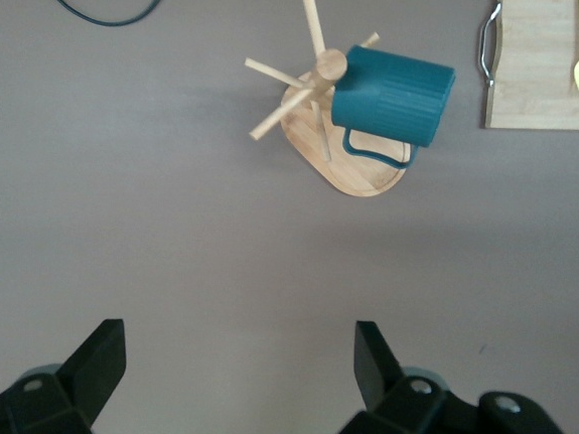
### For the next grasp on the cup, shift left or shift right?
right

### Figure out if the end effector must move up or down in its own image frame to point at the cup.
up

